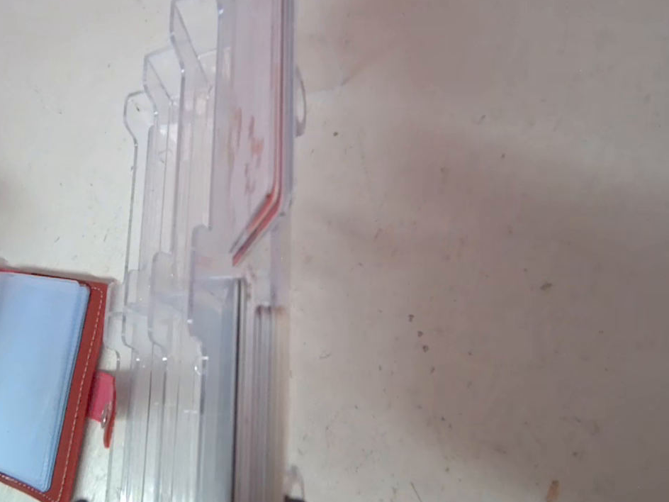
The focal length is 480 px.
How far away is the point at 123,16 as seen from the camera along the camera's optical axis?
26.0cm

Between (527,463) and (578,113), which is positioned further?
(578,113)

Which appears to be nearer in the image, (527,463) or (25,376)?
(527,463)

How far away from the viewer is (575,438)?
180mm

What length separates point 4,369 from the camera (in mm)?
215

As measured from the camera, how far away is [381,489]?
18.4 cm

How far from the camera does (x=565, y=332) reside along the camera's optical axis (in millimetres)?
187

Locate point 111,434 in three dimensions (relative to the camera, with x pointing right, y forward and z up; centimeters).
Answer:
(-10.3, 20.5, -8.2)

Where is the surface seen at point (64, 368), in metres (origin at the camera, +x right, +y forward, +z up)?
(-0.132, 0.210, -0.056)

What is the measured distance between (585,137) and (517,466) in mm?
107

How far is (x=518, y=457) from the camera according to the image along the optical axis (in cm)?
18.1

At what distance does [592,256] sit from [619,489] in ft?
0.22

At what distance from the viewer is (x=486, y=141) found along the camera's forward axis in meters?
0.21

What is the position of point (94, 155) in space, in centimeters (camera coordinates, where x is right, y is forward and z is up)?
(-13.3, 24.2, 5.1)

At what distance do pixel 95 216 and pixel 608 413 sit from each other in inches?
8.75

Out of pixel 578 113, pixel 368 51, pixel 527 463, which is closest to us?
pixel 527 463

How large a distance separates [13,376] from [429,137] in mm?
225

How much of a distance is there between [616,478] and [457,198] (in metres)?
0.09

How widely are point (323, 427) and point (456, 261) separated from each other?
0.250 ft

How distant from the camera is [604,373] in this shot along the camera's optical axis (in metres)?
0.18

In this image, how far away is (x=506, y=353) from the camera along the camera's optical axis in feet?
0.62

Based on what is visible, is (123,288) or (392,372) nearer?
(392,372)

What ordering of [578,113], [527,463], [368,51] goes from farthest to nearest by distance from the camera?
[368,51], [578,113], [527,463]
